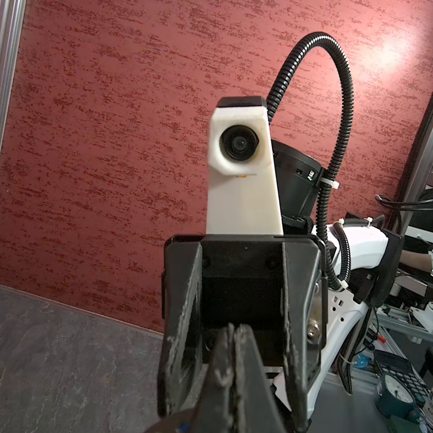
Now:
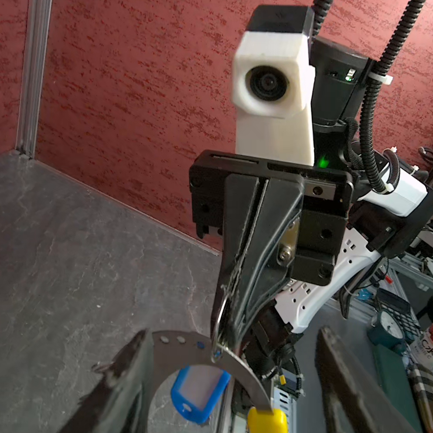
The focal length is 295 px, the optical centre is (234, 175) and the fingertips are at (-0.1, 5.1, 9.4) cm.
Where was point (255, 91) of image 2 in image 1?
[228, 153]
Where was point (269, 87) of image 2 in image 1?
[240, 147]
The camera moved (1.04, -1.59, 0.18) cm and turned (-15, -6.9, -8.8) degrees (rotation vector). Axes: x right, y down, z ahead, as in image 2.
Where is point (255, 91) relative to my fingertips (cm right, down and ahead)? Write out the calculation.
In image 1: (228, 153)
Lens distortion: small, but non-square pixels can throw off triangulation
Depth by eye ≈ 14.0 cm
Right of the camera ≈ 1.0 cm
Down from the camera ≈ -3.7 cm
From the fingertips = (right, down, depth) − fingertips = (1.0, -3.7, 14.0) − (-0.1, 5.1, 9.4) = (1.1, -8.8, 4.6) cm
Would closing now pinch that exact spot? no
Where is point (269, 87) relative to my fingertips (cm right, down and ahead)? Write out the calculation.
In image 1: (240, 147)
Lens distortion: small, but non-square pixels can throw off triangulation
Depth by eye ≈ 13.8 cm
Right of the camera ≈ 1.6 cm
Down from the camera ≈ -3.9 cm
From the fingertips = (right, down, depth) − fingertips = (1.6, -3.9, 13.8) − (-0.1, 5.1, 9.4) = (1.7, -9.0, 4.4) cm
Would closing now pinch that exact spot? no
